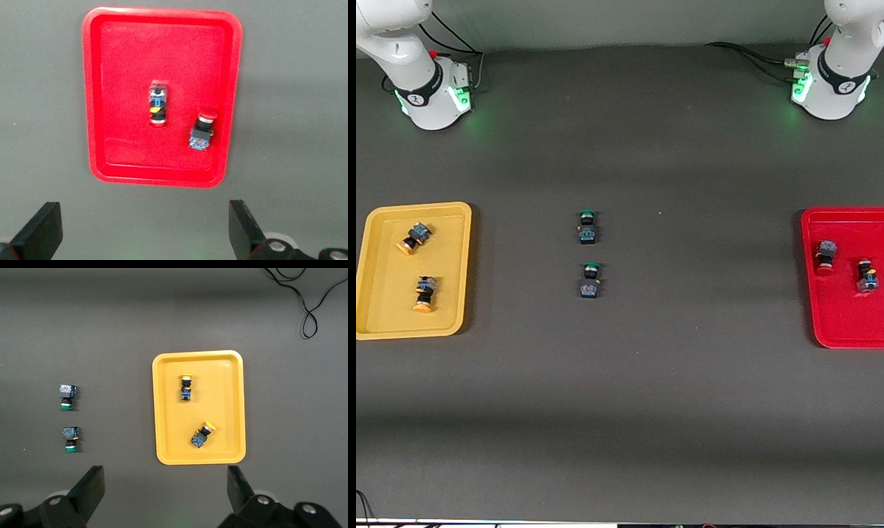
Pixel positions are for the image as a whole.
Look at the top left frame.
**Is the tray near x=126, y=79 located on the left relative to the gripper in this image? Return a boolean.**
true

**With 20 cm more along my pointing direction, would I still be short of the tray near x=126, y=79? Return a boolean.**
true

